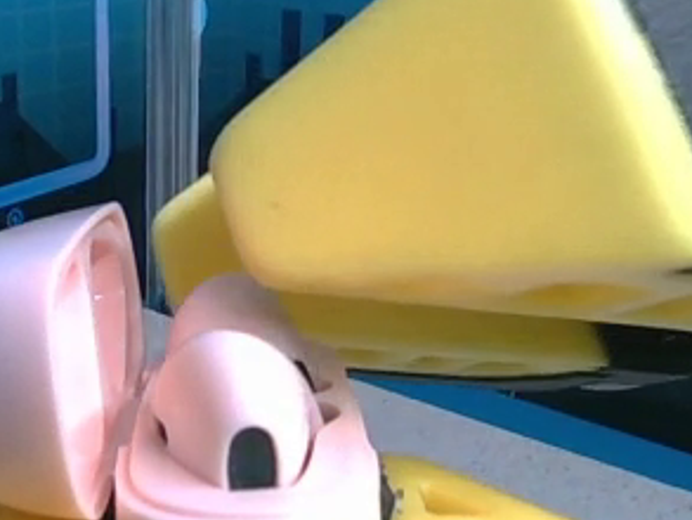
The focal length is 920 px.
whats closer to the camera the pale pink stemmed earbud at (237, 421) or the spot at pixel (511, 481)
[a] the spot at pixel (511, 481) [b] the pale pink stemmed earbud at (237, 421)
b
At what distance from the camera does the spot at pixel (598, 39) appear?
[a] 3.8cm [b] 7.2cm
b
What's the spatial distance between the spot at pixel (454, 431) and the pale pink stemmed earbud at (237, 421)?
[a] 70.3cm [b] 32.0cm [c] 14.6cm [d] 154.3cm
a
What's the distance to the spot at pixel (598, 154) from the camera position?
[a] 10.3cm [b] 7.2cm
b
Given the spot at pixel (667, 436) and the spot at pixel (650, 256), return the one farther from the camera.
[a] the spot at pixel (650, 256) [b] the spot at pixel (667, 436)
b
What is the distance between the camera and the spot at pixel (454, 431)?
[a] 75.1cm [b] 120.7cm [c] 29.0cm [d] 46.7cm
a
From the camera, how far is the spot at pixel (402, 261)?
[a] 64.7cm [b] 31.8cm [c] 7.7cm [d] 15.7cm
c
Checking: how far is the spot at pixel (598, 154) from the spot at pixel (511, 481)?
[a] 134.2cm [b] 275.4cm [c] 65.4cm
c
